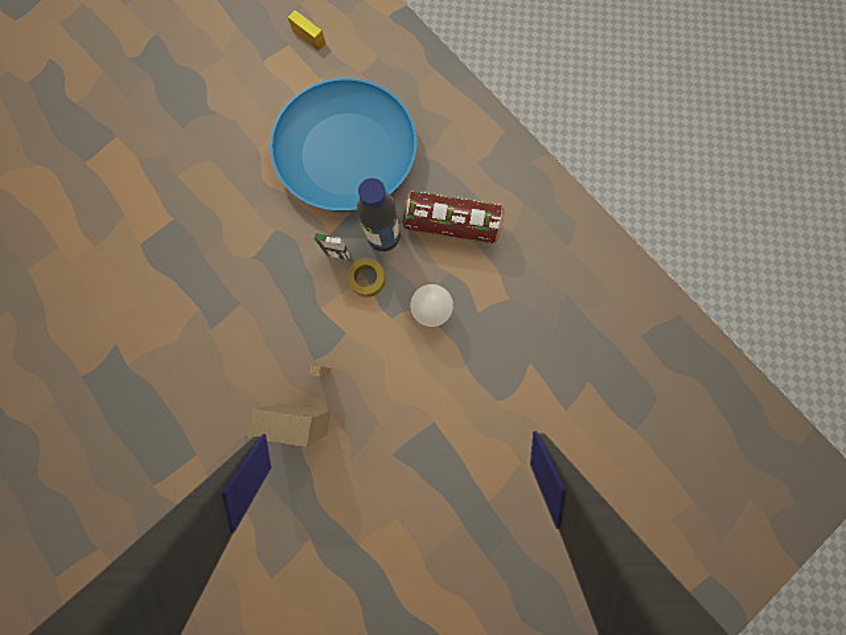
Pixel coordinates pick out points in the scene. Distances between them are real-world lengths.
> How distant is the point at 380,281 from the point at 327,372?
14.2 cm
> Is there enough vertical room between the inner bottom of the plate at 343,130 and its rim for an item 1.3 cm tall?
Yes
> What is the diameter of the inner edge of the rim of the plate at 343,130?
20.4 cm
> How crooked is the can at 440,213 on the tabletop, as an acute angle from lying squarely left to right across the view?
10°
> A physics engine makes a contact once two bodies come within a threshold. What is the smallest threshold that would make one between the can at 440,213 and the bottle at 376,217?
0.6 cm
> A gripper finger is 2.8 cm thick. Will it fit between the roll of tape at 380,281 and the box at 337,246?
No
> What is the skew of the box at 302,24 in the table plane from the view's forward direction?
52°
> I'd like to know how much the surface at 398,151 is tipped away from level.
24°
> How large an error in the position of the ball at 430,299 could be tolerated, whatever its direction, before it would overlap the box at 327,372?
13.2 cm
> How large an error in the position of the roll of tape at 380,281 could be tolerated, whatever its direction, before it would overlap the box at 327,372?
10.8 cm
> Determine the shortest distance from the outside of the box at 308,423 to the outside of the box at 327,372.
4.4 cm
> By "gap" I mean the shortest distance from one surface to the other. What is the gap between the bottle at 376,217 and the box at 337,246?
3.1 cm
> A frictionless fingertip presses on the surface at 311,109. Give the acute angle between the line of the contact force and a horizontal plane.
59°
